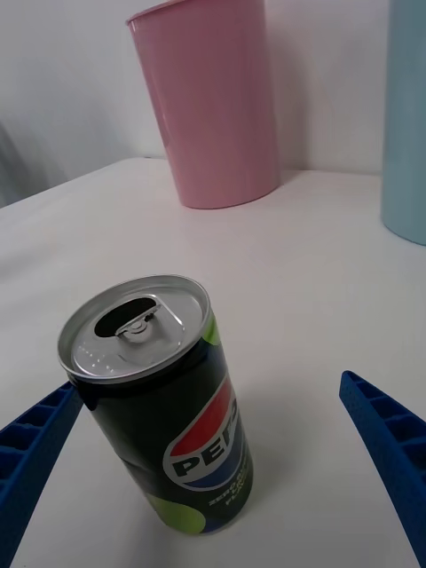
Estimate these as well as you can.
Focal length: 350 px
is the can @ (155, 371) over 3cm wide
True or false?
True
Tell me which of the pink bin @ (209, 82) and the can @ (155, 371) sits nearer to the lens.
The can
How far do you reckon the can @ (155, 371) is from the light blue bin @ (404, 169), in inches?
11.0in
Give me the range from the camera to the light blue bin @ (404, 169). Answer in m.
0.281m
